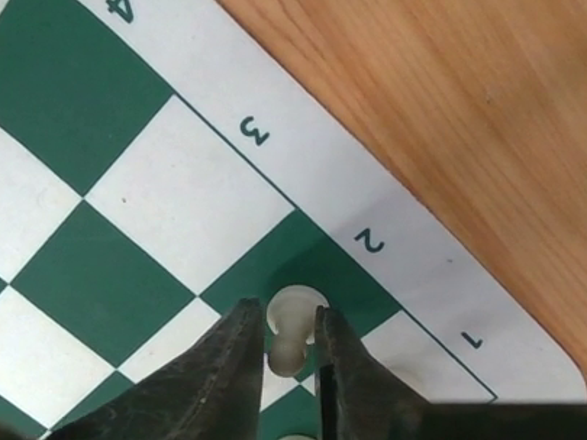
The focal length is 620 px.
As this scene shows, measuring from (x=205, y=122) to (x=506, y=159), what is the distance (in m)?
0.067

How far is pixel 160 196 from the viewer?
14.9 centimetres

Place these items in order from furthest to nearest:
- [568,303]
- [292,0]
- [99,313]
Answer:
[99,313]
[568,303]
[292,0]

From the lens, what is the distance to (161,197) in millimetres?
149

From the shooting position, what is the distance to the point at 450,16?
12.3 cm

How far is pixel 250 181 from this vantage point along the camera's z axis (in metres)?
0.144

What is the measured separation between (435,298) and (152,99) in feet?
0.266

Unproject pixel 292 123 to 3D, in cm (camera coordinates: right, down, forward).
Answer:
(0.0, -2.1, 13.7)

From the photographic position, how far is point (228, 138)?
5.52 inches

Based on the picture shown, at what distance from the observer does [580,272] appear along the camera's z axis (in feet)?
0.470

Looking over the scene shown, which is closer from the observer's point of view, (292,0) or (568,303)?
(292,0)

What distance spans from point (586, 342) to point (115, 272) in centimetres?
12.0

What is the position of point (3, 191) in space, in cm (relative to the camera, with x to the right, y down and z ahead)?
(-7.1, -0.7, 15.5)

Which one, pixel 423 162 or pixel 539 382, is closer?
pixel 423 162

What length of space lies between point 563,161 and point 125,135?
0.097 metres

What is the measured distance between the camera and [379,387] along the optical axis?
3.55 inches

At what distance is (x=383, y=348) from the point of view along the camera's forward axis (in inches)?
6.29

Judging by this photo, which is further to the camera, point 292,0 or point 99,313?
point 99,313

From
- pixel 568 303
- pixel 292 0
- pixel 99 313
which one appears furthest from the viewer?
pixel 99 313

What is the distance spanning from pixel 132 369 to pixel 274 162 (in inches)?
3.01

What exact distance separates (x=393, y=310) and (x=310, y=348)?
0.081ft

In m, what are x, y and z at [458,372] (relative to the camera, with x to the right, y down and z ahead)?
(0.043, 0.040, 0.160)

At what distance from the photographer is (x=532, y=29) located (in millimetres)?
122
